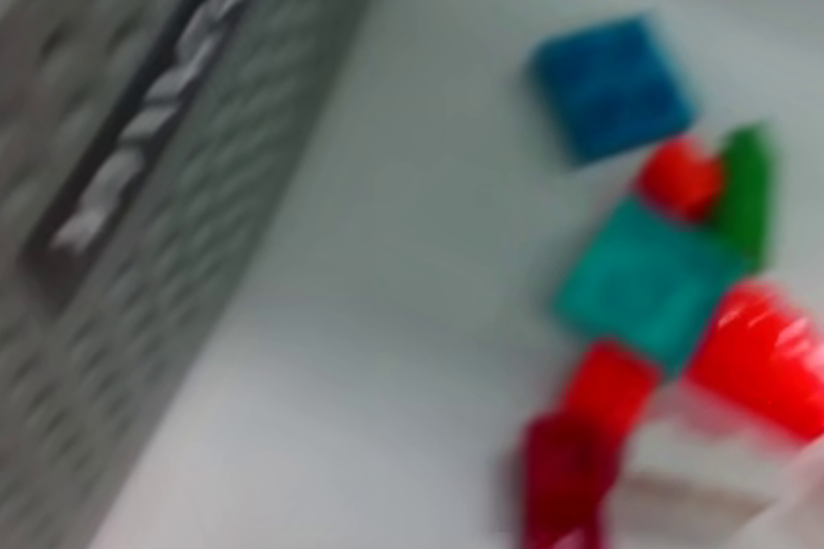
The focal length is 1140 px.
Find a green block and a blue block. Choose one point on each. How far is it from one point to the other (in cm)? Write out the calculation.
Green block: at (742, 216), depth: about 25.4 cm
Blue block: at (613, 90), depth: about 26.9 cm
Offset in the image plane: about 4.0 cm
Depth offset = 26.9 - 25.4 = 1.5 cm
Straight-line distance = sqrt(offset in the image plane^2 + depth offset^2) = sqrt(4.0^2 + 1.5^2) = 4.3 cm
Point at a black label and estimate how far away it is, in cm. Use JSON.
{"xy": [79, 222], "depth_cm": 13.5}
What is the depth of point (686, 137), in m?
0.279
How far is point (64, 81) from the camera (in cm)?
11.7
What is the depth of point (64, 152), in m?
0.124
